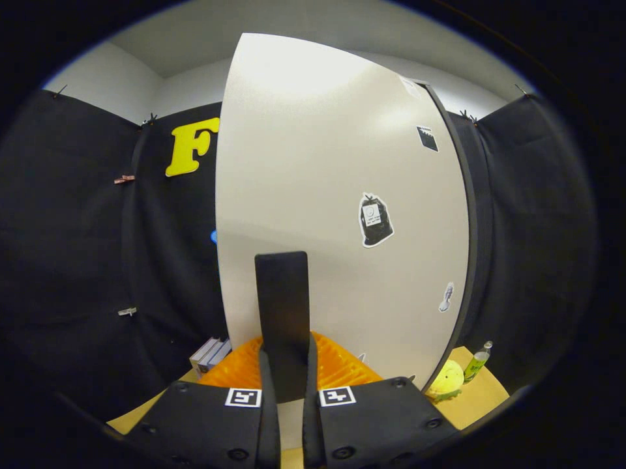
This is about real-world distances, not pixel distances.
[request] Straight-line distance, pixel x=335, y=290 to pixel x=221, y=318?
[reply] 78.1 centimeters
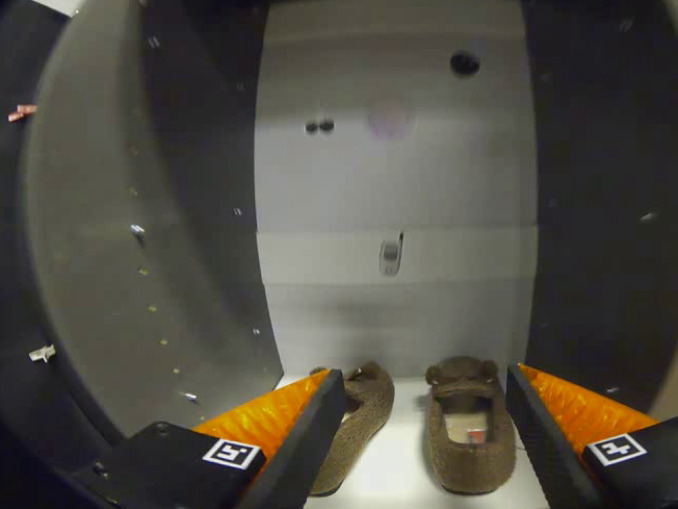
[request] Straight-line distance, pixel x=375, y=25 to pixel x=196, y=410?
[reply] 53.2 centimeters
